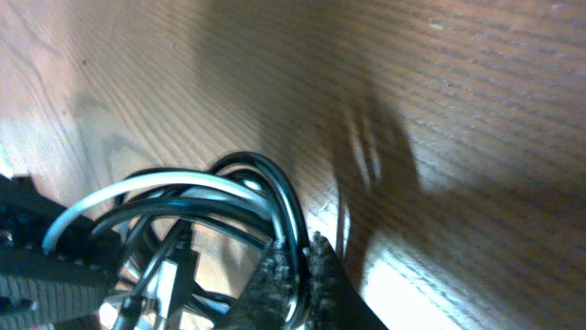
1. the camera and point [476, 30] less than 1 inch apart?
1: No 2: Yes
1
2. What's the camera depth reading for point [189, 95]?
1: 7.2 inches 2: 2.2 inches 3: 4.9 inches 4: 3.3 inches
1
3. Can you tell how far point [492, 74] is from the camera?
1: 1.4 inches 2: 3.5 inches 3: 2.2 inches
2
